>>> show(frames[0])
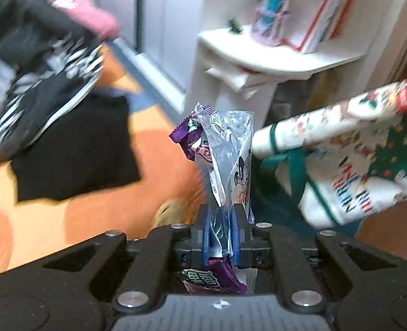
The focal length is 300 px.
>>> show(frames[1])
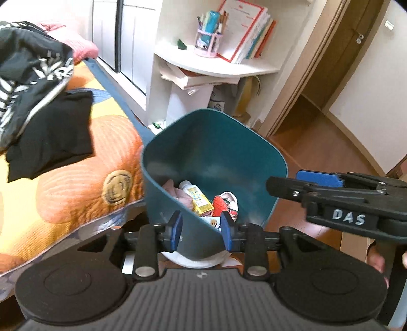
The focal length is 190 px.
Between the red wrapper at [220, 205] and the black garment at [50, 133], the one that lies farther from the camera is the red wrapper.
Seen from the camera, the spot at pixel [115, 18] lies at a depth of 738 millimeters.
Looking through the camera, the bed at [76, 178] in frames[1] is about 296 millimeters away.
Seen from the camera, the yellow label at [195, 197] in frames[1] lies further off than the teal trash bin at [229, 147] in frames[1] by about 80 millimeters.
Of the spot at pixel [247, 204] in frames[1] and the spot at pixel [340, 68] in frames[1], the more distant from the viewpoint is the spot at pixel [340, 68] in frames[1].
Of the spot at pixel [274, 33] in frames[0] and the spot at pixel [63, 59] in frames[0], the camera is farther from the spot at pixel [274, 33] in frames[0].
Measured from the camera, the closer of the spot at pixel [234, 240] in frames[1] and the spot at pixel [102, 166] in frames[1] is the spot at pixel [234, 240] in frames[1].
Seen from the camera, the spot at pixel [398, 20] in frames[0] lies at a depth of 750 millimeters.
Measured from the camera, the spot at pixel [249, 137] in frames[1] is 391 millimeters away.
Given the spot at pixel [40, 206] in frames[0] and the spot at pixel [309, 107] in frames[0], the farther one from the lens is the spot at pixel [309, 107] in frames[0].
